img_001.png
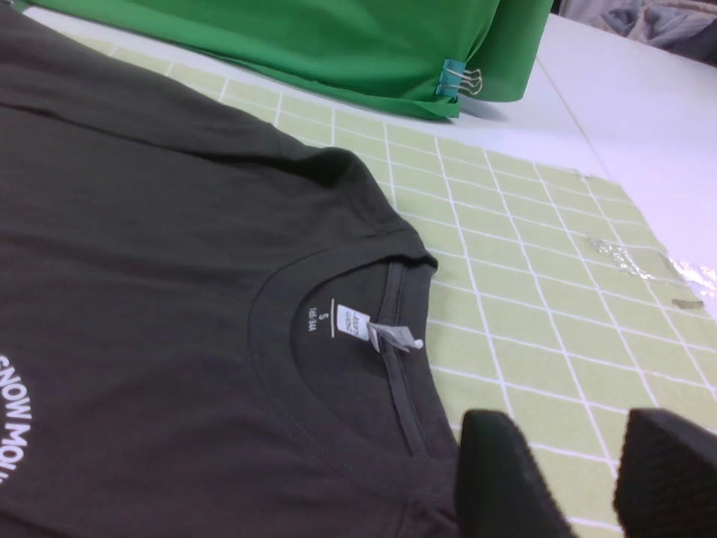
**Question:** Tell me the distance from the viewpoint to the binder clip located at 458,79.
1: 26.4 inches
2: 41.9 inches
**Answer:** 1: 26.4 inches

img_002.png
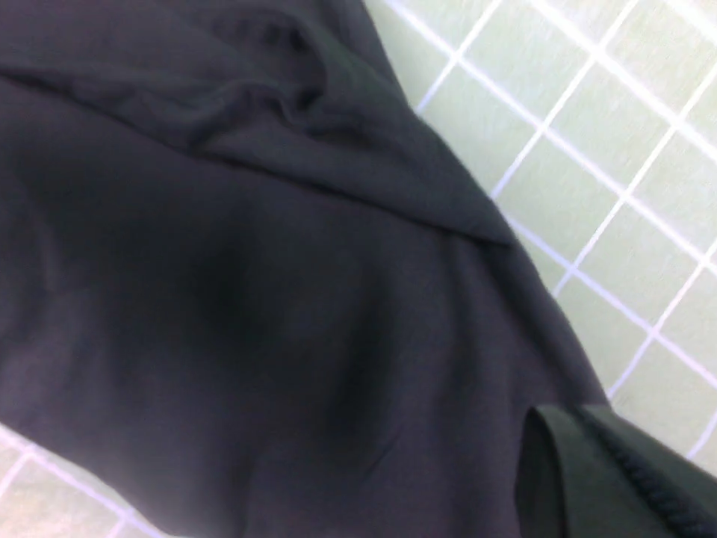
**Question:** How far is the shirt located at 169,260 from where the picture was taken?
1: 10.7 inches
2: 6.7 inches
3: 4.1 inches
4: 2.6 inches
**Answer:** 1: 10.7 inches

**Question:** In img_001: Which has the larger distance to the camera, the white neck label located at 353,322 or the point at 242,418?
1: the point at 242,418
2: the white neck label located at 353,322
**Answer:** 2: the white neck label located at 353,322

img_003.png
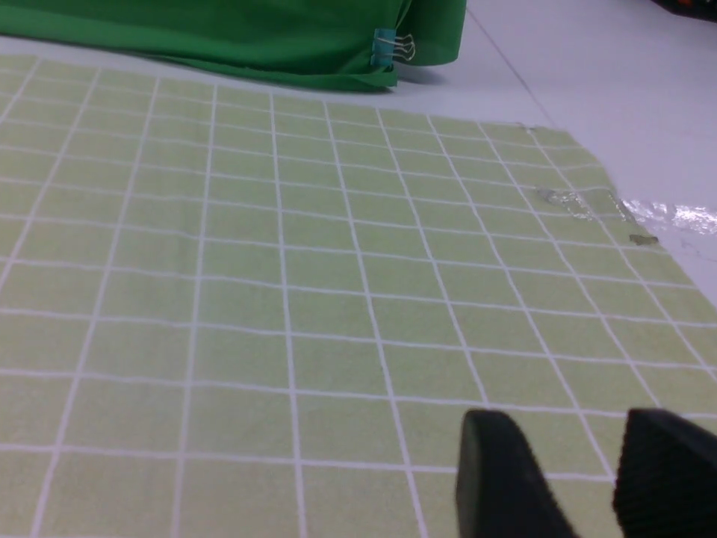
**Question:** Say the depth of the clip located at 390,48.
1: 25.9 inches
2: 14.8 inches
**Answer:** 1: 25.9 inches

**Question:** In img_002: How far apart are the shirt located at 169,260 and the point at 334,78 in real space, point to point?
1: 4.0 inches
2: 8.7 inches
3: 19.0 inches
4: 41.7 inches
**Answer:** 1: 4.0 inches

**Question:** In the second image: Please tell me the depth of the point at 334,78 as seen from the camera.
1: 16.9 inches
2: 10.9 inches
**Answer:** 2: 10.9 inches

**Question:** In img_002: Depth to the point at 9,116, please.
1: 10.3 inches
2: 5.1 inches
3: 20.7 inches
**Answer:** 1: 10.3 inches

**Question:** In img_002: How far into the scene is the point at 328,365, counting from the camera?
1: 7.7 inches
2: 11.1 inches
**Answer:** 2: 11.1 inches

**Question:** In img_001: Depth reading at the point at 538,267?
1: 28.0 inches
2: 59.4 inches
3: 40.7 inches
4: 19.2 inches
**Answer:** 4: 19.2 inches

